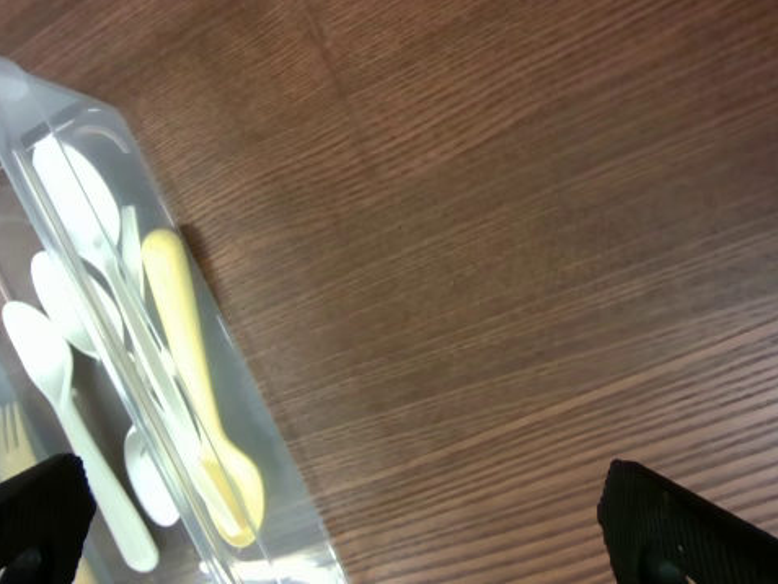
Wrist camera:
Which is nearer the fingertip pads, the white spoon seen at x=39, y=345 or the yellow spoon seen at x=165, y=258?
the yellow spoon
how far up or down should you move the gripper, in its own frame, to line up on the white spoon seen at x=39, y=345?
down: 66 mm
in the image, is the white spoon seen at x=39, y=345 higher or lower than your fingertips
higher
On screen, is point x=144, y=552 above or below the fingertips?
below
